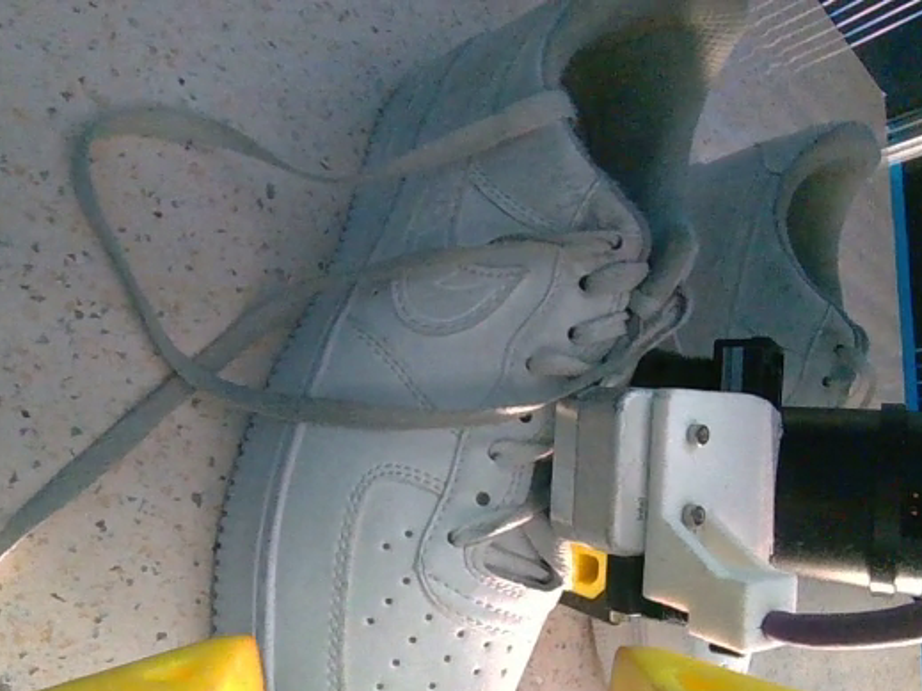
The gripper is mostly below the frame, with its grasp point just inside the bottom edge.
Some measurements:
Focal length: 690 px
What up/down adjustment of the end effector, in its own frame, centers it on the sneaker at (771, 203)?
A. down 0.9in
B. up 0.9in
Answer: B.
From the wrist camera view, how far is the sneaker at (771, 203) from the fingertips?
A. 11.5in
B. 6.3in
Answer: A.
